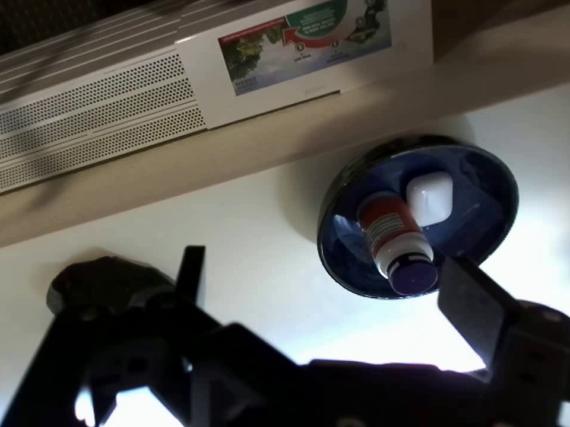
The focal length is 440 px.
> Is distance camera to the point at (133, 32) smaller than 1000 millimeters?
yes
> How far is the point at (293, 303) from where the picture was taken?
around 563 millimeters
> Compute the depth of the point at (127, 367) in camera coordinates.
around 109 millimeters
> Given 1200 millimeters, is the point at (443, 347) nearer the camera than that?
yes
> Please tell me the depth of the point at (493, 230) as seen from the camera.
around 441 millimeters
